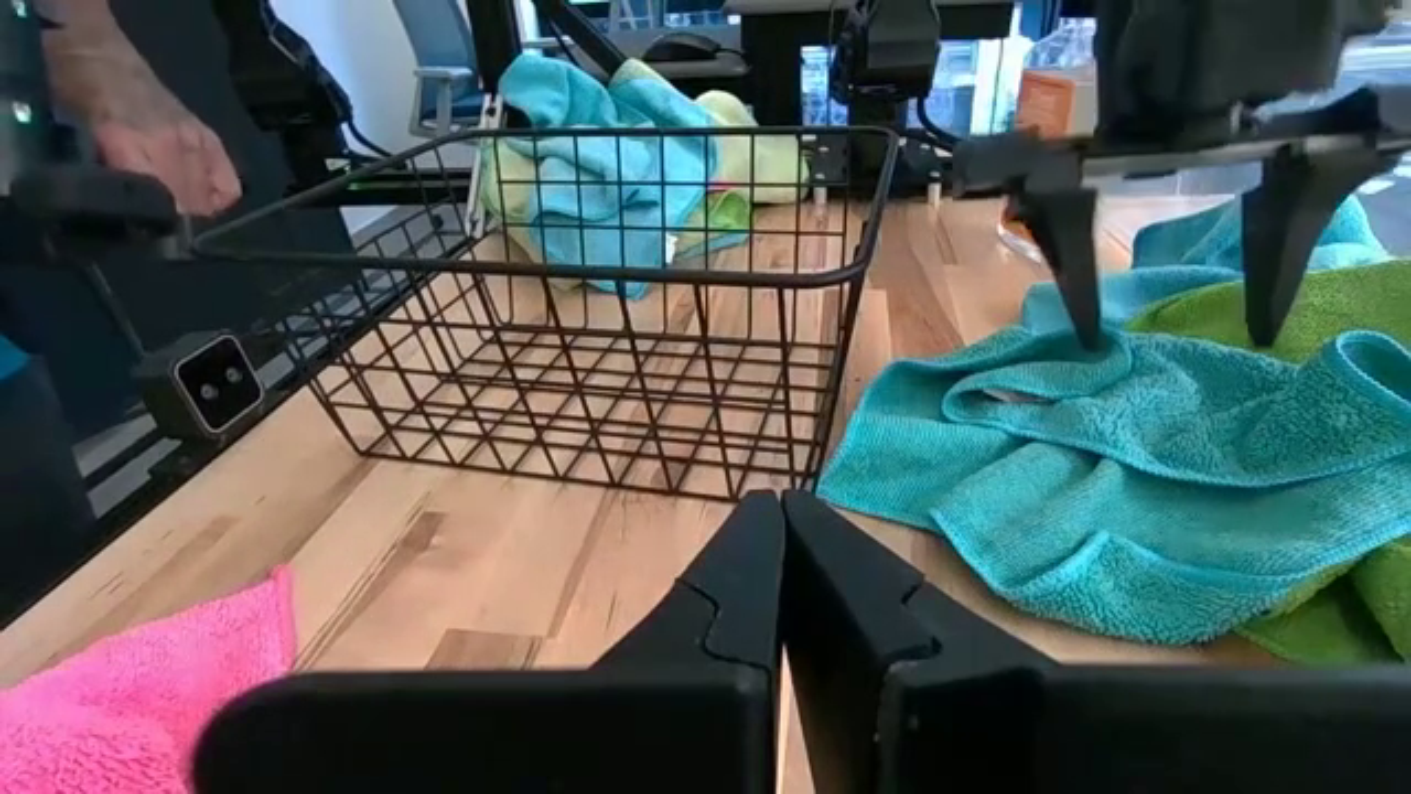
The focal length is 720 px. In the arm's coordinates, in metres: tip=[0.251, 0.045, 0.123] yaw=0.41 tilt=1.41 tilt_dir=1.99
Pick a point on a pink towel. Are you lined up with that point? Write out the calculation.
Pink towel: at (104, 717)
Going straight down, the gripper lands: below the picture
Error right in the picture ≈ -0.215 m
Error up in the picture ≈ 0.060 m
Picture right, in the arm's axes = (cos(yaw), sin(yaw)) = (cos(0.41), sin(0.41)) = (0.917, 0.399)
Picture up, in the arm's axes = (-sin(yaw), cos(yaw)) = (-0.399, 0.917)
Move = error right * picture right + error up * picture up = -0.215 * (0.917, 0.399) + 0.060 * (-0.399, 0.917) = (-0.221, -0.031) m
Goal = tip + move = (0.251, 0.045) + (-0.221, -0.031) = (0.030, 0.014) m
Length of the move = sqrt((-0.221)^2 + (-0.031)^2) = 0.223 m
Lined up (within 0.02 m)? 0.223 >= 0.02, so no
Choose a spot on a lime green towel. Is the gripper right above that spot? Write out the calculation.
Lime green towel: at (1345, 625)
Going straight down, the gripper lands: below the picture
Error right in the picture ≈ 0.193 m
Error up in the picture ≈ 0.083 m
Picture right, in the arm's axes = (cos(yaw), sin(yaw)) = (cos(0.41), sin(0.41)) = (0.917, 0.399)
Picture up, in the arm's axes = (-sin(yaw), cos(yaw)) = (-0.399, 0.917)
Move = error right * picture right + error up * picture up = 0.193 * (0.917, 0.399) + 0.083 * (-0.399, 0.917) = (0.144, 0.153) m
Goal = tip + move = (0.251, 0.045) + (0.144, 0.153) = (0.395, 0.198) m
Length of the move = sqrt(0.144^2 + 0.153^2) = 0.210 m
Lined up (within 0.02 m)? 0.210 >= 0.02, so no
